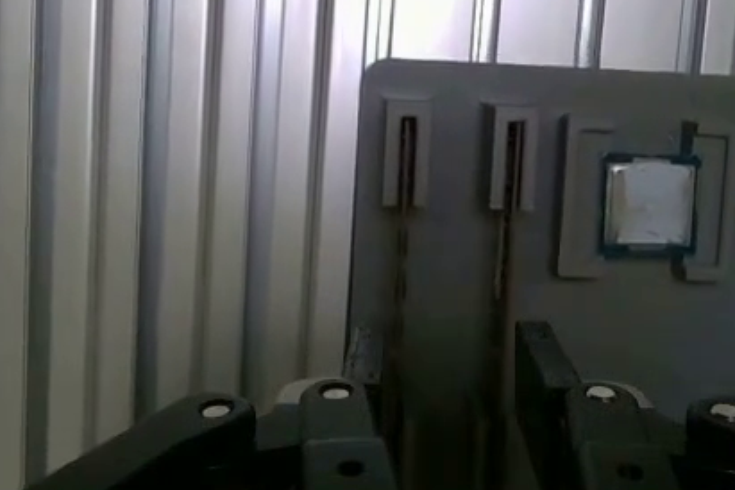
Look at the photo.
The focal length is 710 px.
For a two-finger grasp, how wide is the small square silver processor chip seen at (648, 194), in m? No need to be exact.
Close to 0.03 meters.
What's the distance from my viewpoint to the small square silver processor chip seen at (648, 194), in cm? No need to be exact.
Approximately 25 centimeters.
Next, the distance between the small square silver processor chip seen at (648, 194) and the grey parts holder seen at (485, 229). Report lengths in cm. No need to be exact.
Just about 6 centimeters.
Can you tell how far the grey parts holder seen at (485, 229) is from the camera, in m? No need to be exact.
Roughly 0.26 meters from the viewpoint.
